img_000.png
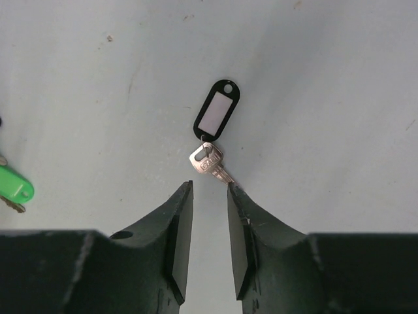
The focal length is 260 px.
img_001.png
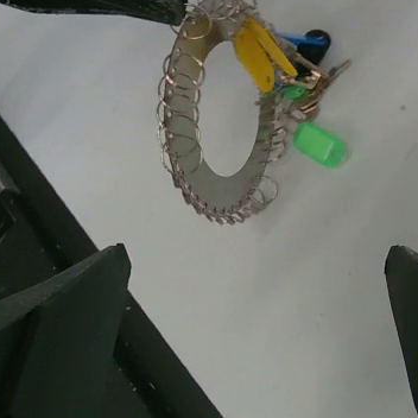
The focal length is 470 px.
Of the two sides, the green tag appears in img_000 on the left.
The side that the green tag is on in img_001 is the right.
